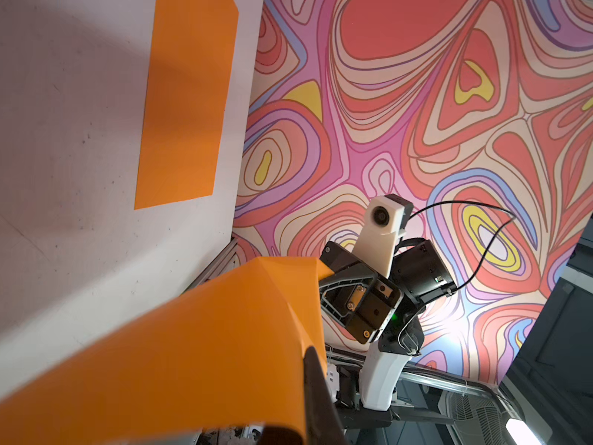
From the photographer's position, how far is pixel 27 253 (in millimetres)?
169

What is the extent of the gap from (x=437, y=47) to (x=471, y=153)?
257 mm

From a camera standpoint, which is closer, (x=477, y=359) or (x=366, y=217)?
(x=366, y=217)

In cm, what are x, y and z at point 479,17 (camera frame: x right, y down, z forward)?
(42.5, -44.5, 56.9)

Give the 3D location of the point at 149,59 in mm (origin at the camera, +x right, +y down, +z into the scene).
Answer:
(-143, -148, 241)

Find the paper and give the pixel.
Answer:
[191, 347]

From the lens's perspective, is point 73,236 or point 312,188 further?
point 312,188

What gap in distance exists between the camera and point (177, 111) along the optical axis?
0.999 ft

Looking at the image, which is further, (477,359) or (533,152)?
(477,359)

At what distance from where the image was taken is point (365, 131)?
63.9 centimetres

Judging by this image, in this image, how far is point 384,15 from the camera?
0.580 m

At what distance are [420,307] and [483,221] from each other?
473 mm

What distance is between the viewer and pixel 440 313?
0.746 metres

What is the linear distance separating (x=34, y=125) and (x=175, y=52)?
0.171m

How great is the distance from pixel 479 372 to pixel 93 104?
3.549ft

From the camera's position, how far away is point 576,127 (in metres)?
0.603

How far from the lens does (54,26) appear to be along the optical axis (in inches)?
6.09

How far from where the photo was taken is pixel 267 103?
64.5 centimetres
